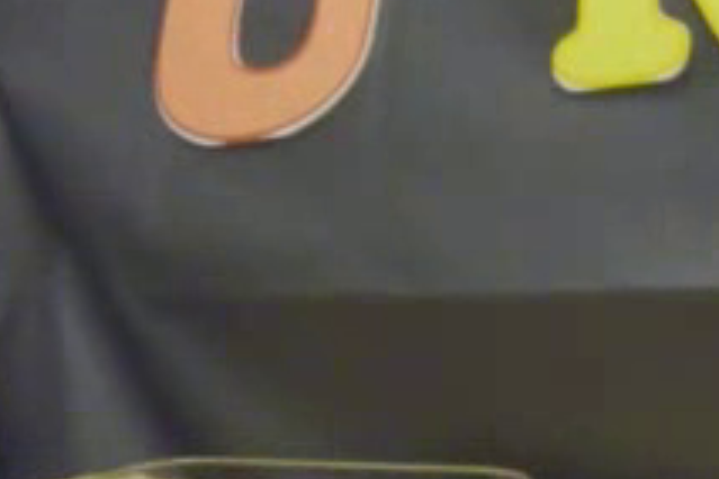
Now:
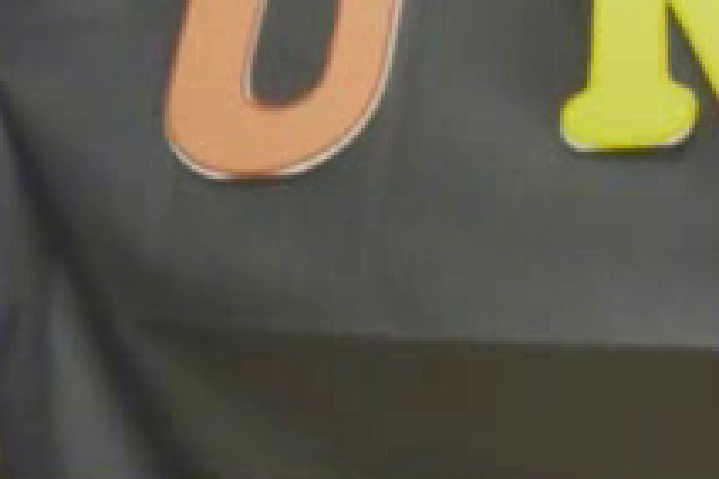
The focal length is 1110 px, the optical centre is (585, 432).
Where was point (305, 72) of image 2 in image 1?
[291, 32]
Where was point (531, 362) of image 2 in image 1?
[536, 313]
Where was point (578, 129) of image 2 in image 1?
[570, 71]
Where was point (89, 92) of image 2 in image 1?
[77, 68]
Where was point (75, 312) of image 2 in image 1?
[79, 289]
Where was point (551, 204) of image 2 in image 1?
[548, 149]
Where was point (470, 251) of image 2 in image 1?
[467, 202]
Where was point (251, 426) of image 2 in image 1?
[256, 396]
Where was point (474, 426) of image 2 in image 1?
[482, 383]
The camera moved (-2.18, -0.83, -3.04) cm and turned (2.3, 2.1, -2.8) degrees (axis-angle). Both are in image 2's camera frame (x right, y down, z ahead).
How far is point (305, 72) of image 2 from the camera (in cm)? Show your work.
Match in image 1: (291, 32)
Lens distortion: too large to triangulate
Estimated depth ≈ 99.3 cm
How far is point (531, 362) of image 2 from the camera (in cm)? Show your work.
Match in image 1: (536, 313)
Lens distortion: too large to triangulate
Estimated depth ≈ 87.6 cm
